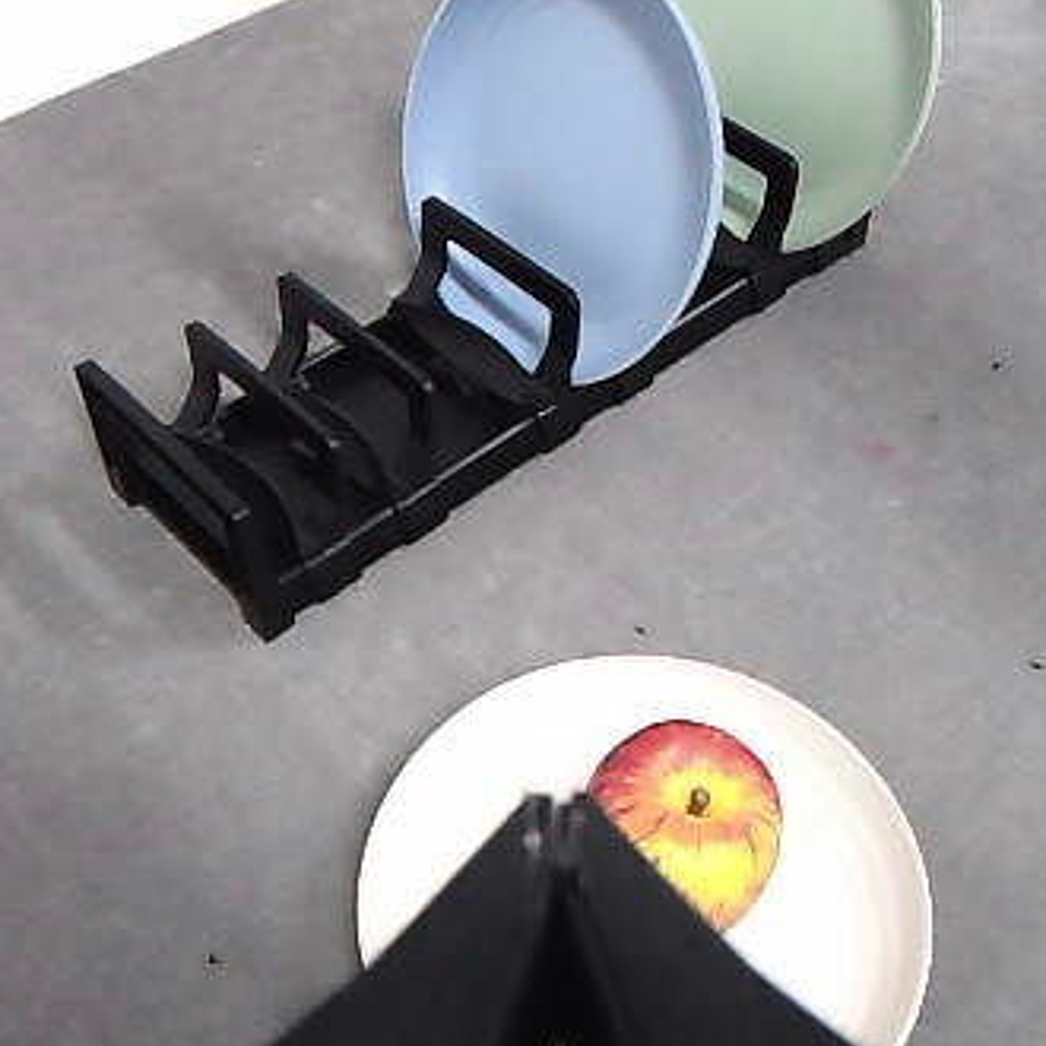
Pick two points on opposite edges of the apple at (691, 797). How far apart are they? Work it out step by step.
True size: about 6.8 cm
Edge pixels: (630, 736), (769, 875)
Size in the image = sqrt((769 - 630)^2 + (875 - 736)^2) = 197 px
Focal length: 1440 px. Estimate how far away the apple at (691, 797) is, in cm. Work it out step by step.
Depth = focal length * true size / size in the image = 1440 * 6.8 / 197 = 49.7 cm
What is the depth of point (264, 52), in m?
0.905
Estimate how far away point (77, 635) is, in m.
0.612
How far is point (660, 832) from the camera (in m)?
0.494
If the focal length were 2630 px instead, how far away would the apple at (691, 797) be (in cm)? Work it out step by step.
Depth = focal length * true size / size in the image = 2630 * 6.8 / 197 = 90.8 cm
